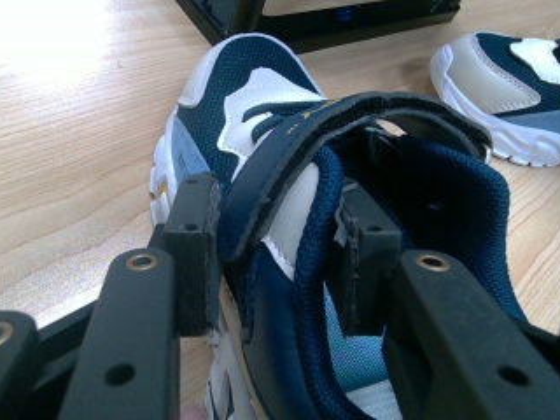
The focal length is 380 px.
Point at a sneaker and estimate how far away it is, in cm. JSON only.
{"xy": [529, 84], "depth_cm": 23.4}
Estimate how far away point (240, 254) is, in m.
0.08
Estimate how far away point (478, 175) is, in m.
0.09
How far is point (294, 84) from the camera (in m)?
0.17
